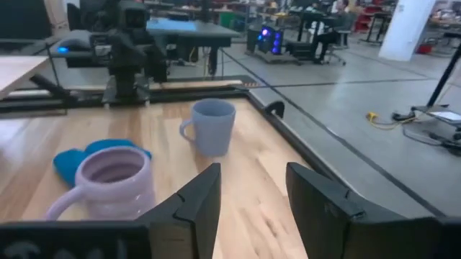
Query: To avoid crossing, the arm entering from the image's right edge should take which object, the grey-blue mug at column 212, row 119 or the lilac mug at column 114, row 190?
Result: The grey-blue mug.
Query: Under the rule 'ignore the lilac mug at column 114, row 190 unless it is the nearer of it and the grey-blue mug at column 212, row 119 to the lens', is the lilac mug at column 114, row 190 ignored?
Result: No.
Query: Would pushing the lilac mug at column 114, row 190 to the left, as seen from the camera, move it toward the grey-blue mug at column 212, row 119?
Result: No.
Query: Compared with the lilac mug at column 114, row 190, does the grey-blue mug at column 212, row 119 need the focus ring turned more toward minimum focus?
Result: No.
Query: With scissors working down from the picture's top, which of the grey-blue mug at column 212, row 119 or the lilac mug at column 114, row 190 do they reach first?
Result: The grey-blue mug.
